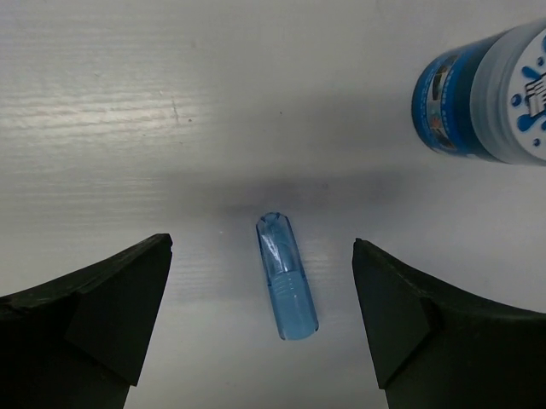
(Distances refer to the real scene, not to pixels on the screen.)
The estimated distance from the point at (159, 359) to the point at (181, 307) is 4.0 centimetres.
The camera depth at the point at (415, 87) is 19.7 centimetres.
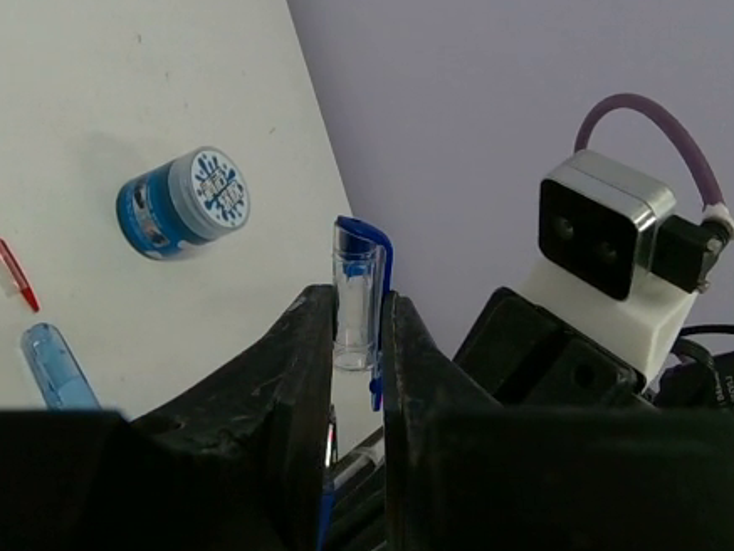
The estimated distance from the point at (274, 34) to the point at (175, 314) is 40.0 centimetres.
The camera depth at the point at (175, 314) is 48.9 centimetres.
